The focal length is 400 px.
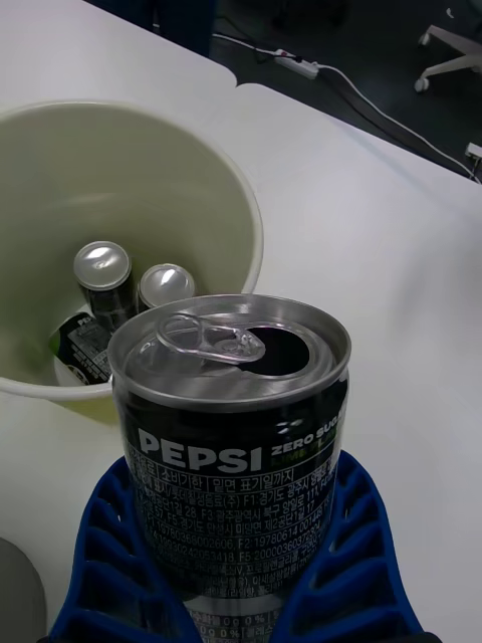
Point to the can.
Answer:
[234, 442]

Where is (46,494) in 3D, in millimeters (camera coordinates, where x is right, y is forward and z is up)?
(-181, 367, -160)

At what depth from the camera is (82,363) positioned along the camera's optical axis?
1.220ft

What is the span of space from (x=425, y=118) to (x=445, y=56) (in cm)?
53.9

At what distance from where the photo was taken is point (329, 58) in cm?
206.5

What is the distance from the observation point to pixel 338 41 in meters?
2.135

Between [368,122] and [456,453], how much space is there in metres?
1.885

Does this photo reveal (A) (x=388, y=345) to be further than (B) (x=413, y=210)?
No

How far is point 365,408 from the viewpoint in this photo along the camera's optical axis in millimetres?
449

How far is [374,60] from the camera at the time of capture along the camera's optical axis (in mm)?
2104

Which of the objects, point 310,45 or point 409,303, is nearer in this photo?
point 409,303

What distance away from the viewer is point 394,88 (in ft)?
6.660

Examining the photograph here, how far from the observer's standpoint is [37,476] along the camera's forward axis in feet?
1.220

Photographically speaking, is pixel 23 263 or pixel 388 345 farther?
pixel 388 345

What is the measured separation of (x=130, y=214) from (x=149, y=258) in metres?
0.051

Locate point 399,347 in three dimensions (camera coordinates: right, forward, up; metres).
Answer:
(0.197, 0.487, -0.029)

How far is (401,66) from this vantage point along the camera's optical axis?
211.2 cm

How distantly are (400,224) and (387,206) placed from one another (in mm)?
35
